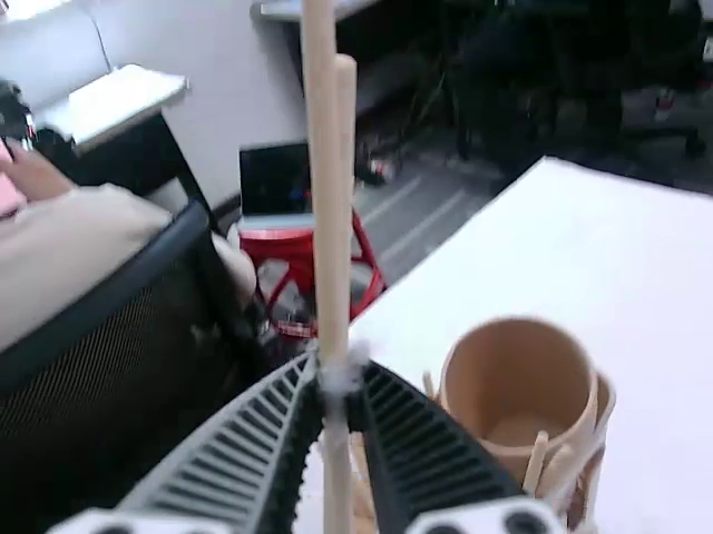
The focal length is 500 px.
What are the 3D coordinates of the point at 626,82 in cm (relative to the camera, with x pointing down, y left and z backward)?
(-59.7, -86.4, -162.4)

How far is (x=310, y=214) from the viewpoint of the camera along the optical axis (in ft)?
4.59

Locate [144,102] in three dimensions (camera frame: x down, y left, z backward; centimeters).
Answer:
(-51.7, 66.8, -157.9)

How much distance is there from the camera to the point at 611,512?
1.208 ft

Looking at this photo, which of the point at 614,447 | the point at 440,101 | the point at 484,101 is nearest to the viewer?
the point at 614,447

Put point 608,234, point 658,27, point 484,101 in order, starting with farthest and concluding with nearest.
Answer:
point 484,101, point 658,27, point 608,234

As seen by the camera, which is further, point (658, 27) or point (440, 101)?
point (440, 101)

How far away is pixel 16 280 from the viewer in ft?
1.62

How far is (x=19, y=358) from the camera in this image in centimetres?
45.1

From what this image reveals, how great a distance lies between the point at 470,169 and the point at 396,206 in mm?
385

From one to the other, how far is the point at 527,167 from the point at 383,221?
61.5 cm

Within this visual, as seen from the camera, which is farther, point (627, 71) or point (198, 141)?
point (198, 141)

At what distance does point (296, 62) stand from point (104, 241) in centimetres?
203.0

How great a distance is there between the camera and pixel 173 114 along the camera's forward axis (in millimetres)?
2119

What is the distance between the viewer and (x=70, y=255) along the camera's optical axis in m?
0.51

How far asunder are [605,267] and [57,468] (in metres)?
0.67

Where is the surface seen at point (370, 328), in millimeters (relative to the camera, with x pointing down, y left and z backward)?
(69, -14, -571)

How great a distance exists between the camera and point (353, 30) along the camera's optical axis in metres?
2.32

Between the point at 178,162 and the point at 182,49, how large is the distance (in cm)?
51.3

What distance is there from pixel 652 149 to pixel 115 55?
6.947ft

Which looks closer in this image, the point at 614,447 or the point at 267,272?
the point at 614,447

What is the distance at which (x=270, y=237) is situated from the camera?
136.1cm

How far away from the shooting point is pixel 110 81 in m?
1.88
